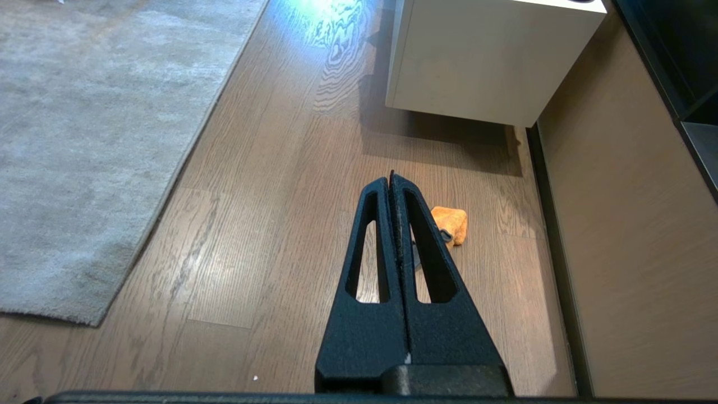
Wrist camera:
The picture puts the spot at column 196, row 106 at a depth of one hundred centimetres.
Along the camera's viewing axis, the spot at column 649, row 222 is fifty-seven centimetres out.
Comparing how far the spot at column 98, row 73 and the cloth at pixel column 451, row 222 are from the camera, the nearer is the cloth at pixel column 451, row 222.
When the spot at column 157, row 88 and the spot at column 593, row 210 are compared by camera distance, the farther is the spot at column 157, row 88.
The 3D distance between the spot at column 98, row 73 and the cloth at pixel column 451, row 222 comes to one hundred eight centimetres.
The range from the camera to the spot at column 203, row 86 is one hundred five centimetres.
